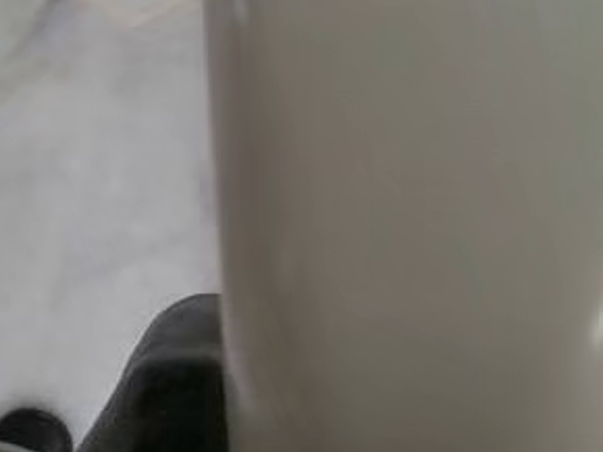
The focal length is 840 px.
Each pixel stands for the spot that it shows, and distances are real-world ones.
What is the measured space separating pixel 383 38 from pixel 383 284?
1.9cm

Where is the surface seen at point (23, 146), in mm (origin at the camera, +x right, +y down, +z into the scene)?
(-204, -58, 605)

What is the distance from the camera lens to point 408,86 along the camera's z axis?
0.210 feet

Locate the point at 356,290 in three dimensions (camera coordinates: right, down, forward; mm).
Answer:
(4, 5, 69)

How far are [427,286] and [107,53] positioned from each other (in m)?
0.589

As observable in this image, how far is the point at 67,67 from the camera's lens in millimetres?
613

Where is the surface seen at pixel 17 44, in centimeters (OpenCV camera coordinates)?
(-20.9, -13.3, 60.5)

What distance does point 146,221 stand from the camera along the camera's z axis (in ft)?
2.049

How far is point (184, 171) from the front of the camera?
63.1 centimetres

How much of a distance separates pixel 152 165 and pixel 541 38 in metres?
0.578

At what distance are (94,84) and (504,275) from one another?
58.6cm

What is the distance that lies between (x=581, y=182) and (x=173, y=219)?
0.574 meters

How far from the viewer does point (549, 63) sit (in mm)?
64

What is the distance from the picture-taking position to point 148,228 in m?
0.625

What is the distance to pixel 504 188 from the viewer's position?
6.6cm

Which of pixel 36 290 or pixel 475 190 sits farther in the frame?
pixel 36 290

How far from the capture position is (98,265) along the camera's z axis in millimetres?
617

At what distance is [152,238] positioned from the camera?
2.053 ft

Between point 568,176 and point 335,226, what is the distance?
0.018m
